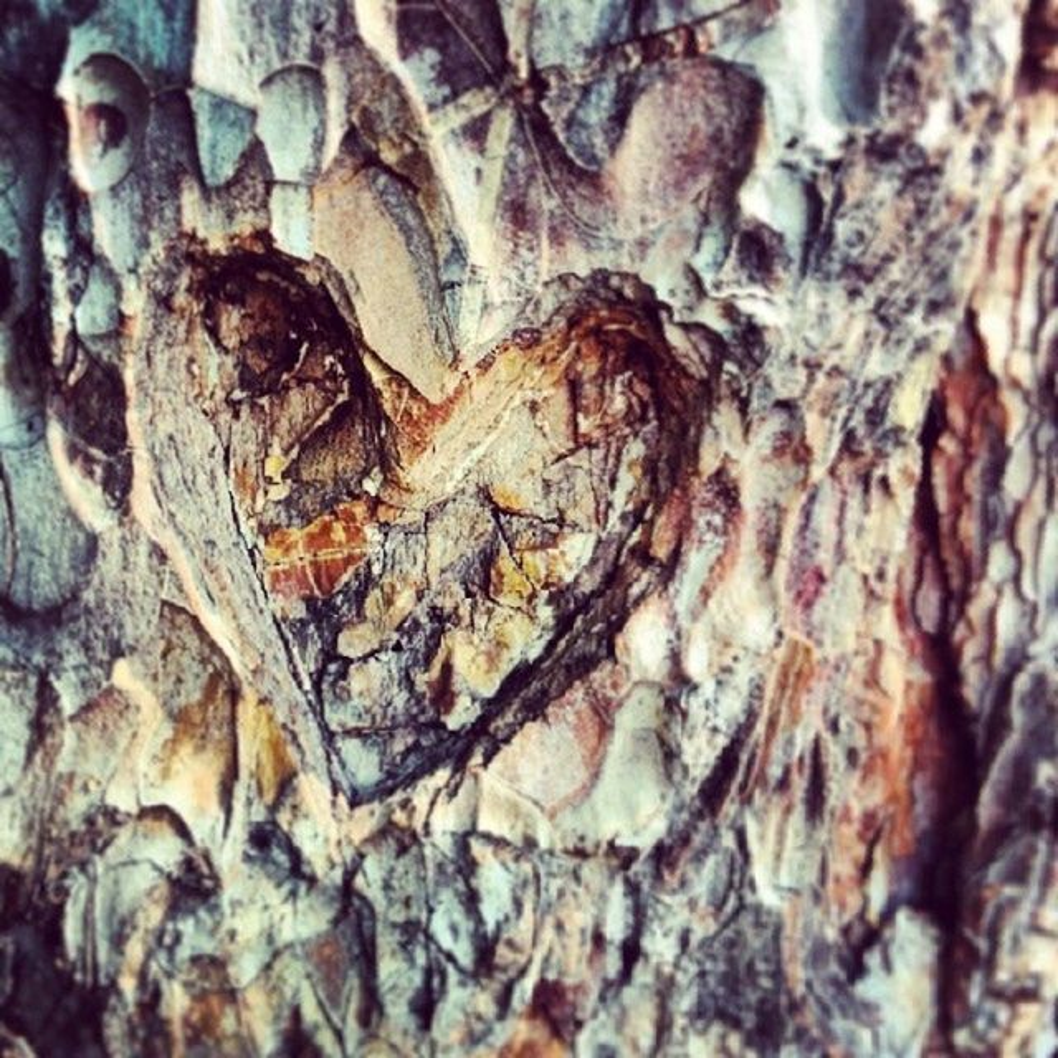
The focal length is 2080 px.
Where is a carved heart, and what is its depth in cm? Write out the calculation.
Position in the image: (428, 503)
Endpoints: (161, 414), (647, 587)
Size in pixels = sqrt((647 - 161)^2 + (587 - 414)^2) = 516 px
Real size ≈ 10.5 cm
Distance from the camera = focal length * real size / size in pixels = 2080 * 10.5 / 516 = 42.3 cm
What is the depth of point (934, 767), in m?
0.409
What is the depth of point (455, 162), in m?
0.401
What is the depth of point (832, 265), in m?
0.389
